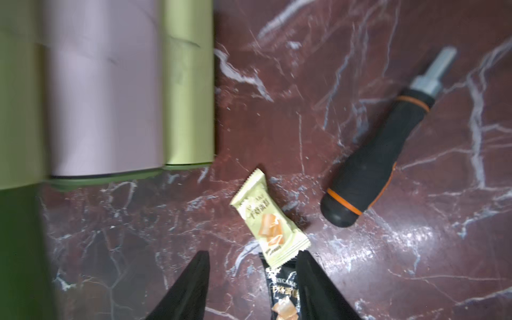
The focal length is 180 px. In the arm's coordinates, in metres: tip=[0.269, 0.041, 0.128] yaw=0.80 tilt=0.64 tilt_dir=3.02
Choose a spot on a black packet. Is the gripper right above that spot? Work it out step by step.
Black packet: at (283, 293)
Going straight down, the gripper lands at: (295, 210)
Offset right in the picture ~ -0.010 m
Offset up in the picture ~ -0.081 m
Picture right, in the arm's axes = (cos(yaw), sin(yaw)) = (cos(0.80), sin(0.80)) = (0.697, 0.717)
Picture up, in the arm's axes = (-sin(yaw), cos(yaw)) = (-0.717, 0.697)
Move = offset right * picture right + offset up * picture up = -0.010 * (0.697, 0.717) + (-0.081) * (-0.717, 0.697) = (0.051, -0.064) m
Target = tip + move = (0.269, 0.041) + (0.051, -0.064) = (0.320, -0.023) m
Length of the move = sqrt(0.051**2 + (-0.064)**2) = 0.082 m
Lined up (within 0.02 m)? 0.082 >= 0.02, so no
